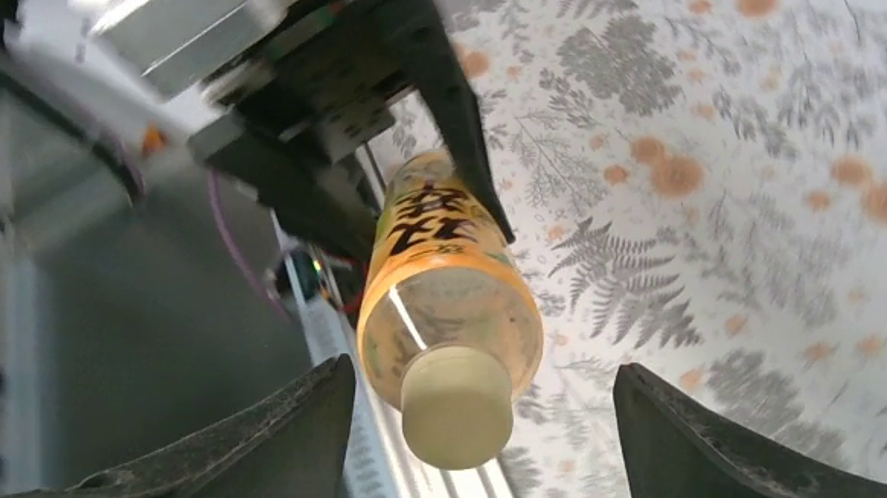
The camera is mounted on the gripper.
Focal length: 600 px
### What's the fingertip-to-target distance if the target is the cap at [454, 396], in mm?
11

